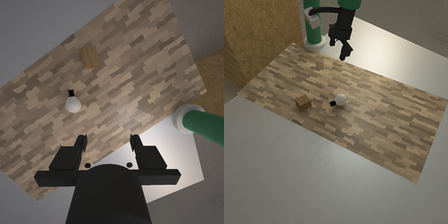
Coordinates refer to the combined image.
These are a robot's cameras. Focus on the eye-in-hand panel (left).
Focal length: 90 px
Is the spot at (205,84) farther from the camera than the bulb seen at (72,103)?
Yes.

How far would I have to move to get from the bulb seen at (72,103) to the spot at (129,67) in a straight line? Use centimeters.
I get 17.4 cm.

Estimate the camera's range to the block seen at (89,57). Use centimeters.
The block seen at (89,57) sits about 21.2 cm away.

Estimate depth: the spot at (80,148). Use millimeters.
It's 113 mm away.

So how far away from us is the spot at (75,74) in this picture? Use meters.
About 0.243 m from the camera.

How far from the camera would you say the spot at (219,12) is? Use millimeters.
I'd estimate 1033 mm.

